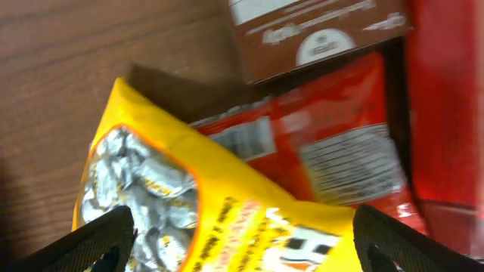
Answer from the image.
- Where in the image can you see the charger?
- I can't see the charger here.
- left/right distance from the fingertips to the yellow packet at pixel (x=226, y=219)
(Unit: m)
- 0.006 metres to the left.
